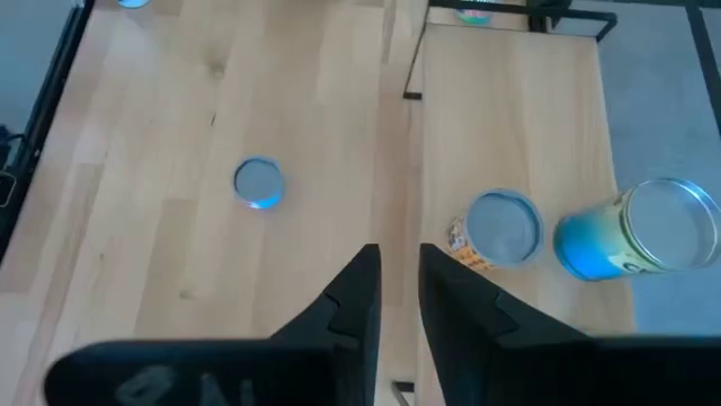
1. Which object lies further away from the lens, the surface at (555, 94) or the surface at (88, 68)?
the surface at (88, 68)
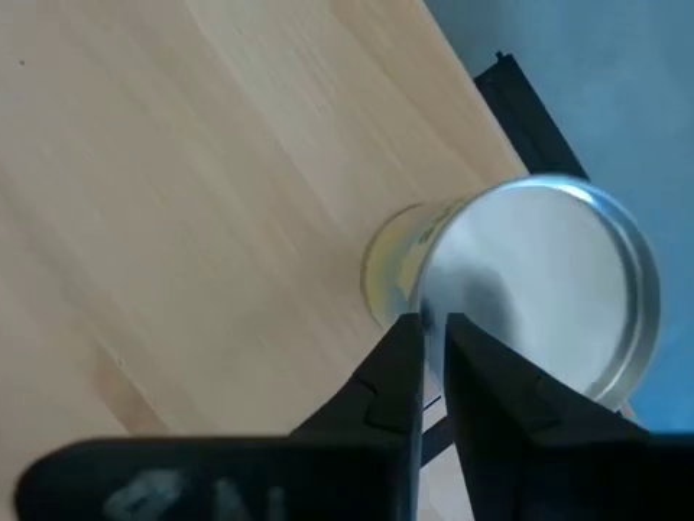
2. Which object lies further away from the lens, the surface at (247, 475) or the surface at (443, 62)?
the surface at (443, 62)
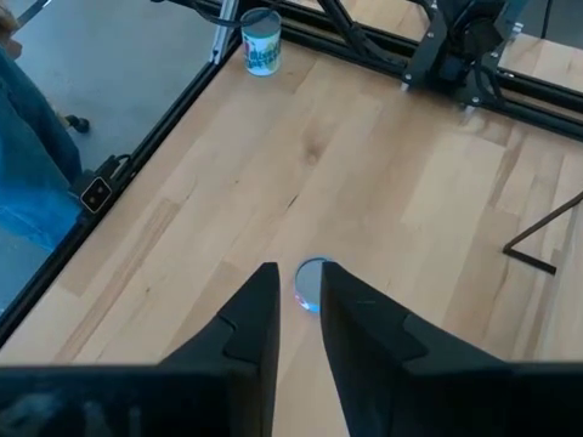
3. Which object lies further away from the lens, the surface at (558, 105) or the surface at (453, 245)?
the surface at (558, 105)
